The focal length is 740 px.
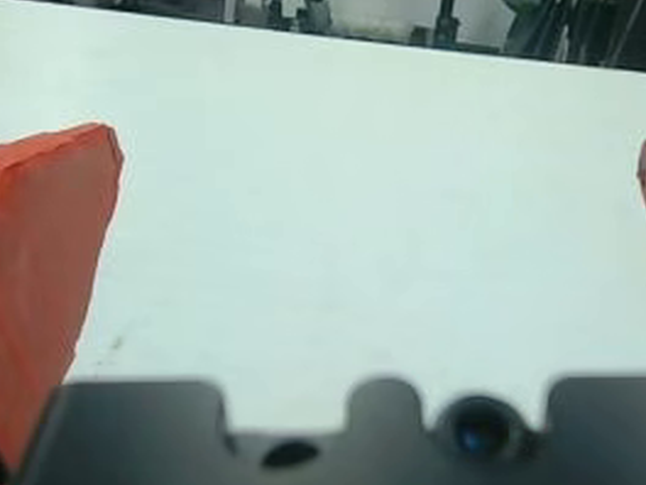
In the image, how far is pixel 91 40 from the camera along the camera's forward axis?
63.4 centimetres

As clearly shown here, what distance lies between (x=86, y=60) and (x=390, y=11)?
292.7 cm

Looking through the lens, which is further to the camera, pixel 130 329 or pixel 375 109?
pixel 375 109

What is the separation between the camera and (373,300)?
0.299 m

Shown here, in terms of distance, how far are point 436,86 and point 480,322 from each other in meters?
0.409

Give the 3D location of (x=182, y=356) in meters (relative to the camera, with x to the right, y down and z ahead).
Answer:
(-0.046, 0.037, 0.248)

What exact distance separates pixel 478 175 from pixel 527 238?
0.288 ft

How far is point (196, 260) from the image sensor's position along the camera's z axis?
0.308 m

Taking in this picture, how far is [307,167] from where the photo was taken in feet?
1.405

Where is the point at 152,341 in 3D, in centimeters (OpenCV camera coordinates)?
(-5.7, 3.3, 25.4)

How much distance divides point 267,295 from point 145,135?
7.35 inches

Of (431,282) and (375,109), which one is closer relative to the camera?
(431,282)

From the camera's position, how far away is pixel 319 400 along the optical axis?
237mm

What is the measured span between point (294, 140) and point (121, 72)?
166 millimetres

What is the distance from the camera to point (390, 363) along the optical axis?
0.259 metres

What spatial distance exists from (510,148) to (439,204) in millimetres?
142

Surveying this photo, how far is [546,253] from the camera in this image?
363 millimetres

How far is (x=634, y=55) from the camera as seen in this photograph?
2341 millimetres

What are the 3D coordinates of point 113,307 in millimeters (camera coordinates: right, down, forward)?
(-74, 23, 270)

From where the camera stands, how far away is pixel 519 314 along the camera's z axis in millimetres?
303
